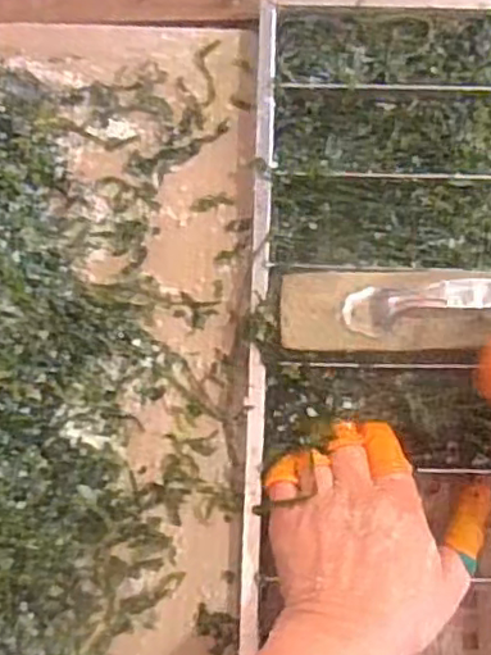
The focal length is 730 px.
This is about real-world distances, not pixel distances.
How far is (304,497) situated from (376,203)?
196mm

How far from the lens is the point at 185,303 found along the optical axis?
1.547ft

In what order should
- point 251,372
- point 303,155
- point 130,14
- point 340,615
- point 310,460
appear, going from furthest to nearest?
point 130,14 > point 303,155 > point 251,372 > point 310,460 > point 340,615

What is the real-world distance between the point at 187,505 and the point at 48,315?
141 millimetres

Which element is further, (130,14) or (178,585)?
(130,14)

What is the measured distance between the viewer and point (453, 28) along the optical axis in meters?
0.505

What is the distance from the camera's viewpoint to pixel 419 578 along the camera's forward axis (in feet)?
1.191

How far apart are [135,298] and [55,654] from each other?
0.212 m

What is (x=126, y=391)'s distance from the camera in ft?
1.489

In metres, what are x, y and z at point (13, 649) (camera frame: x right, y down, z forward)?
(-0.125, 0.175, 0.399)

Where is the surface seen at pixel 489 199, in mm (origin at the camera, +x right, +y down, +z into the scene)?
(158, -82, 466)

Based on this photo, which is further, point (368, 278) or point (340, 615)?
point (368, 278)

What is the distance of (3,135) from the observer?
506 millimetres

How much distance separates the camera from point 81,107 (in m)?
0.520

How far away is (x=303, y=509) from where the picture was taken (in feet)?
1.277

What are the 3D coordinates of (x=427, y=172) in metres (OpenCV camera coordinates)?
(0.118, -0.100, 0.472)

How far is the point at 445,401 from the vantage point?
16.66 inches

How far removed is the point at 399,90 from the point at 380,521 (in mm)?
289

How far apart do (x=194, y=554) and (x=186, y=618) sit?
3.6 centimetres

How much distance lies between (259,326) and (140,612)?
179 mm

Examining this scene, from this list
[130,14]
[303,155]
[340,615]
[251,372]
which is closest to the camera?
[340,615]

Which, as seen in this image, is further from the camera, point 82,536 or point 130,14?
point 130,14

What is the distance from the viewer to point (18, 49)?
54.3 cm
